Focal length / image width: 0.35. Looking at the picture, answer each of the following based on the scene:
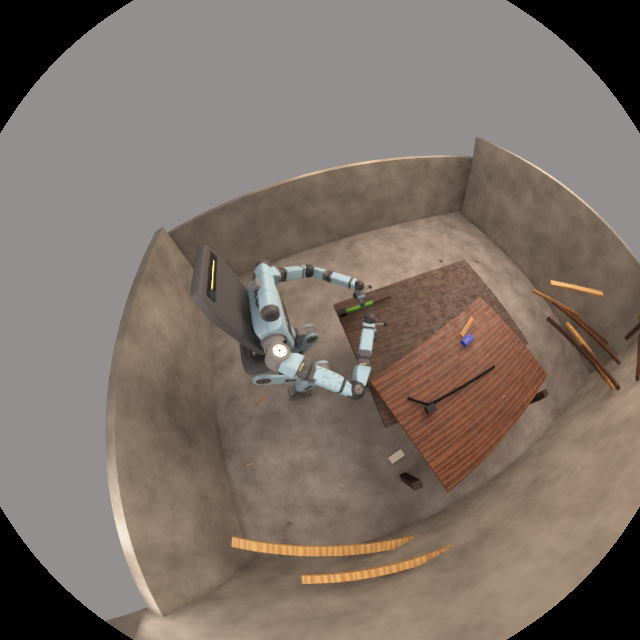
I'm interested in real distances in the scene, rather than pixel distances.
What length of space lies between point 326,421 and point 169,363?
1.476m

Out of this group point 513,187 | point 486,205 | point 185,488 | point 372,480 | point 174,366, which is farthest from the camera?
point 486,205

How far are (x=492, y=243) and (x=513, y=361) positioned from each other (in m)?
2.468

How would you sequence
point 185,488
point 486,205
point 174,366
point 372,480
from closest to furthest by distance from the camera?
1. point 185,488
2. point 372,480
3. point 174,366
4. point 486,205

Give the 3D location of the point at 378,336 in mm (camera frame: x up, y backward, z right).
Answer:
(-123, -1624, 436)

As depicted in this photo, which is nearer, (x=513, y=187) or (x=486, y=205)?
(x=513, y=187)

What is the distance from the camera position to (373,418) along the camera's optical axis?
5.913ft

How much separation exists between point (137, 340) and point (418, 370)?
2.046 metres

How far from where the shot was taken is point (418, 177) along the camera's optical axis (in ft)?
8.306

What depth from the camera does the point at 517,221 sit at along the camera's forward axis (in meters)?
2.047

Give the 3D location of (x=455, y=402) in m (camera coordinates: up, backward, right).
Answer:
(-0.549, -1.226, 0.901)

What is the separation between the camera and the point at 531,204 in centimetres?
167.8

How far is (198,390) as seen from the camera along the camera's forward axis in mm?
1884

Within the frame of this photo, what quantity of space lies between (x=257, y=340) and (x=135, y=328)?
1079 millimetres

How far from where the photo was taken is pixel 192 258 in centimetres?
257.6

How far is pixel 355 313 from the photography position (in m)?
1.766

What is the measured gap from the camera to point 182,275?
227.2 cm

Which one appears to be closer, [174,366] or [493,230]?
[174,366]

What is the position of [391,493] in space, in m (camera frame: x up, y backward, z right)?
(-1.452, -1.406, 0.599)

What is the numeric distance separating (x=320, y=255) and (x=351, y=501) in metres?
2.909

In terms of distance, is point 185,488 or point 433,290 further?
point 433,290

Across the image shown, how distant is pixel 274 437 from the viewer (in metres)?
1.839

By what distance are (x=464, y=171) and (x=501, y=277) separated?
1839mm
